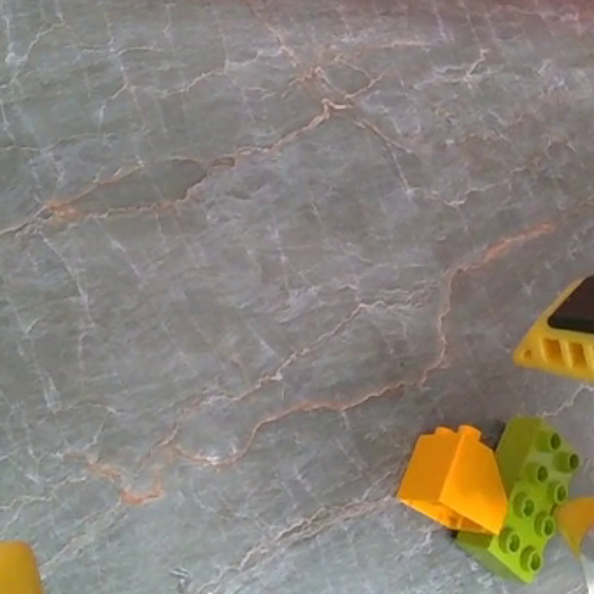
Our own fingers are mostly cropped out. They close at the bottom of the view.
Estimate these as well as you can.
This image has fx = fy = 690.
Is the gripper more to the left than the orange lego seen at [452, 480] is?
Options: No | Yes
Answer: Yes
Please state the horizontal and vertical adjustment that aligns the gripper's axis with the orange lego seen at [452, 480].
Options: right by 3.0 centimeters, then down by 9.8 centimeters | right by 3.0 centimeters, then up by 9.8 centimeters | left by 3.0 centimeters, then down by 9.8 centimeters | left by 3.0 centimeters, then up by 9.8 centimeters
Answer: right by 3.0 centimeters, then down by 9.8 centimeters
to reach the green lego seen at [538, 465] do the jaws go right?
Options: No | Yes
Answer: Yes
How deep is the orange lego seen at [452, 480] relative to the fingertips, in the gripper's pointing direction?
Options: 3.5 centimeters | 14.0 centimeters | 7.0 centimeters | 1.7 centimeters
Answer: 14.0 centimeters
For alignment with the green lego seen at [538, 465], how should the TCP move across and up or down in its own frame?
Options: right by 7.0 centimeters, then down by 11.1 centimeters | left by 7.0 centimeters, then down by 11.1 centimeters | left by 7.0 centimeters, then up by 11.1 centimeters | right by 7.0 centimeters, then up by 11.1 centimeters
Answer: right by 7.0 centimeters, then down by 11.1 centimeters
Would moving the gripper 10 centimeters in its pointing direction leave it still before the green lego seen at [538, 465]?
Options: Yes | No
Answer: Yes
